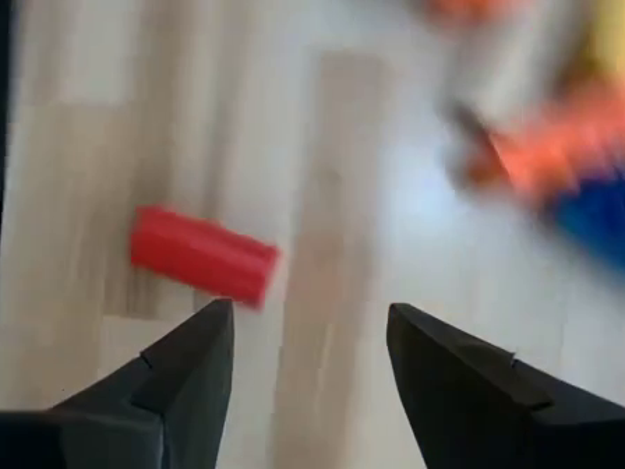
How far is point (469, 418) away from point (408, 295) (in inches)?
5.72

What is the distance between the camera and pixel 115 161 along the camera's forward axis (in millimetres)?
206

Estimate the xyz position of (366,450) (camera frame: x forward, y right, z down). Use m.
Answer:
(0.217, 0.025, 0.103)

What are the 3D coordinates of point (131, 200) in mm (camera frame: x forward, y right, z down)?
(207, -85, -16)

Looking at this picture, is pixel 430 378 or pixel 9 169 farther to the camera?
pixel 9 169

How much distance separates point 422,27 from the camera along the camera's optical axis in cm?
21.4

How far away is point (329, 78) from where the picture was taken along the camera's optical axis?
0.21 metres

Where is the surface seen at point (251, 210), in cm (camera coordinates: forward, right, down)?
(21.1, -2.9, -1.1)

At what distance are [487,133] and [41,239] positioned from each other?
0.21m

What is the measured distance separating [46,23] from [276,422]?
21.8cm

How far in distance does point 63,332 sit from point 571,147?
0.790ft

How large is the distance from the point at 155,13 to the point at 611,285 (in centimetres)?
24.8

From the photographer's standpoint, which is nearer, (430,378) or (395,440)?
(430,378)

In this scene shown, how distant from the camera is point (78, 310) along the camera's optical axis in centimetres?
20.6

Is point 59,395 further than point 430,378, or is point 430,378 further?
point 59,395

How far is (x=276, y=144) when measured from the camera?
0.21m

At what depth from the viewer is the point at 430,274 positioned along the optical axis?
0.22 metres

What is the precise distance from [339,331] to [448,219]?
73 mm

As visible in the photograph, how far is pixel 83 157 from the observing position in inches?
8.06

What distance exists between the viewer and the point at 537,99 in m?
0.20

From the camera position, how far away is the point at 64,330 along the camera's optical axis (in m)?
0.21
